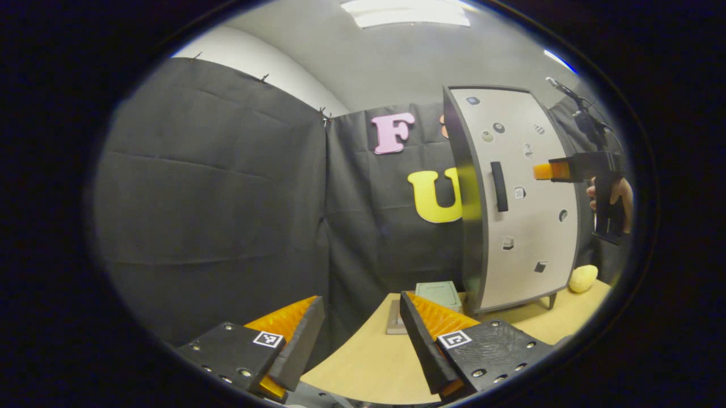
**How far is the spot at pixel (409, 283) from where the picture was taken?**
Approximately 1032 mm.

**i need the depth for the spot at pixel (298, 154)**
Approximately 1059 mm.

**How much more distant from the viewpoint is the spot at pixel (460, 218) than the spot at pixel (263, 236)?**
Approximately 206 mm.

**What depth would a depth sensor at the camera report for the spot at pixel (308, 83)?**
Approximately 1655 mm.

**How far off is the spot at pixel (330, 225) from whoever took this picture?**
Approximately 1184 mm.

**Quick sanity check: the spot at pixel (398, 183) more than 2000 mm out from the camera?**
No.

